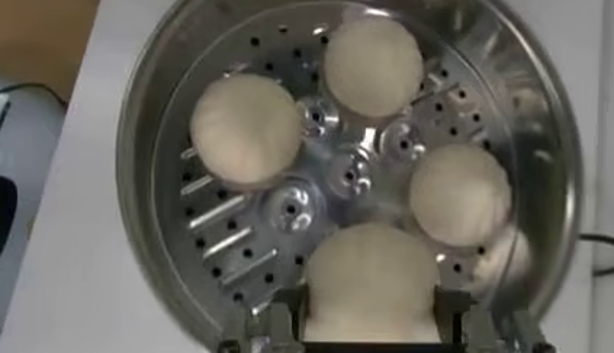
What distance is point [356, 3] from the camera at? The depth is 370 millimetres.
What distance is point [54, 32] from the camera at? The depth is 1243 millimetres.
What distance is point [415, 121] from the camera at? The depth is 368 millimetres.
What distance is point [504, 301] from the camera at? The depth is 298 millimetres.
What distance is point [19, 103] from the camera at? The depth is 988 millimetres.
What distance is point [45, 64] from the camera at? The depth is 1224 millimetres.
